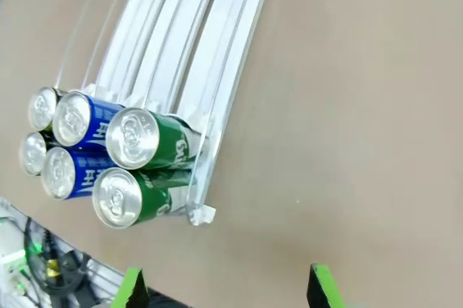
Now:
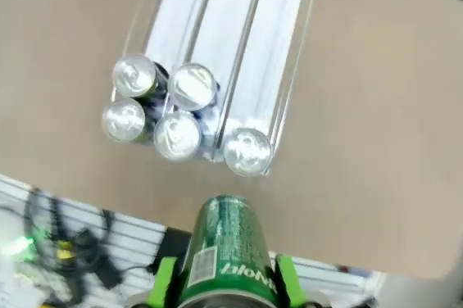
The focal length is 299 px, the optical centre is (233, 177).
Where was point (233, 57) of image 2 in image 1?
[175, 83]
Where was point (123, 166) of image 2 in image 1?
hidden
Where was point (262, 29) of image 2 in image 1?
[210, 46]
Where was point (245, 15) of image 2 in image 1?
[193, 33]
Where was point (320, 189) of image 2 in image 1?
[276, 250]
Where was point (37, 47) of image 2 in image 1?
[23, 77]
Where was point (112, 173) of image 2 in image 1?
[67, 203]
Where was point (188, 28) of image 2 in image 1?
[135, 53]
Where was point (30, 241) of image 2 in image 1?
[27, 254]
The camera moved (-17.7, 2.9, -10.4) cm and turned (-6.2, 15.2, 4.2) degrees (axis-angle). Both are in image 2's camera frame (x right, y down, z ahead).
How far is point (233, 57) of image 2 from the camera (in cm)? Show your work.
Same point in image 1: (175, 83)
Lens distortion: too large to triangulate
Estimated depth: about 42.5 cm
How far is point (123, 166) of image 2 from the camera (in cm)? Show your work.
Same point in image 1: hidden, so can't triangulate
Estimated depth: about 45.4 cm
